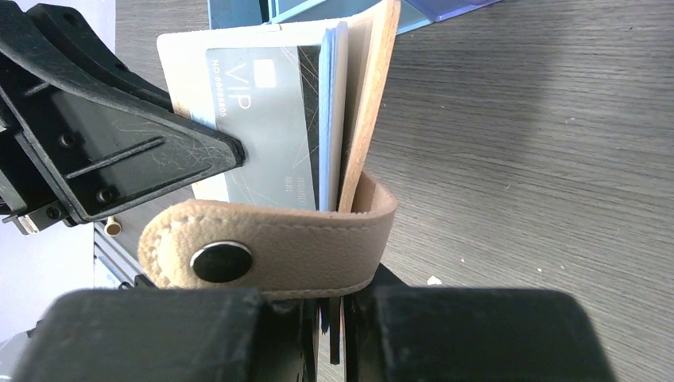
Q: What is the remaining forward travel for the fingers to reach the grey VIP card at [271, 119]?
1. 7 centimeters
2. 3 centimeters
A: 2. 3 centimeters
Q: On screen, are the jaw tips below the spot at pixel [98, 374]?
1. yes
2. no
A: 2. no
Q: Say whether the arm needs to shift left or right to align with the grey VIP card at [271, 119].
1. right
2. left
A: 2. left
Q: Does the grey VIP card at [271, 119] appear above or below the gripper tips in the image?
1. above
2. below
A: 1. above
